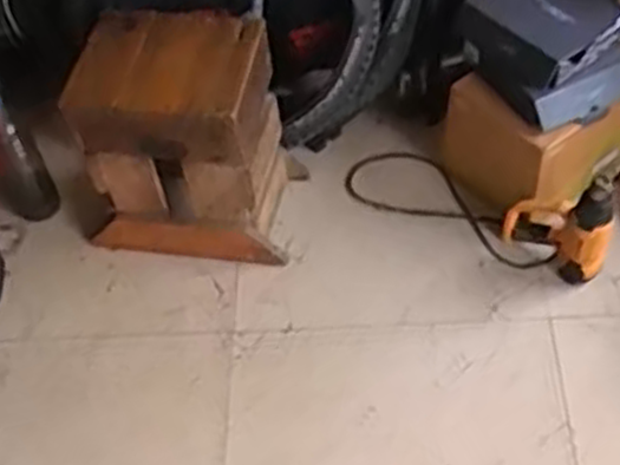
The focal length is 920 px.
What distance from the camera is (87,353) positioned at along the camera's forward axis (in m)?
1.70

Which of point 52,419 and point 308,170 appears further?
point 308,170

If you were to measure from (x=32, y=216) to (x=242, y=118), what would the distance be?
1.916 feet

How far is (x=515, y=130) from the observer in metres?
1.74

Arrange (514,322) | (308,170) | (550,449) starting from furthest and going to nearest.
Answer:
(308,170) → (514,322) → (550,449)

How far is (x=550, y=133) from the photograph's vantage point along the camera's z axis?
1.68 metres

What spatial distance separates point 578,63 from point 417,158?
1.391 feet

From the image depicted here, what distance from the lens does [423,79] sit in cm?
197.8

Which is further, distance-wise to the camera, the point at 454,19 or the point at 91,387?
the point at 454,19

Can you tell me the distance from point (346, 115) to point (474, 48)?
0.31 metres

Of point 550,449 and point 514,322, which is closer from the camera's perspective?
point 550,449

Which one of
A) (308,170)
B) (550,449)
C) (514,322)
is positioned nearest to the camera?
(550,449)

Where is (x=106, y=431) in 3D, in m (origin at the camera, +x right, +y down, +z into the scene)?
(-0.351, 0.346, 1.619)

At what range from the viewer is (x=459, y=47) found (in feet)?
6.18

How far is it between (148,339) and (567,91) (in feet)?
2.95

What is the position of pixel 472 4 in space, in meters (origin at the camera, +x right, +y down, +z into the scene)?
(0.316, -0.442, 1.775)

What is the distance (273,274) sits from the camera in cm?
180.9

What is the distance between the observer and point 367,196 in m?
1.93

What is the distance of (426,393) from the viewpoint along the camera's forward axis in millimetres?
1605

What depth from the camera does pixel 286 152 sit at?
195.8 cm

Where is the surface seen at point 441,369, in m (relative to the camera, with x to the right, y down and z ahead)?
(0.236, 0.248, 1.632)

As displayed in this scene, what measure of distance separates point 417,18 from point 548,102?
14.82 inches

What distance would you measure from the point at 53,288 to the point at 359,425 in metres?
0.66
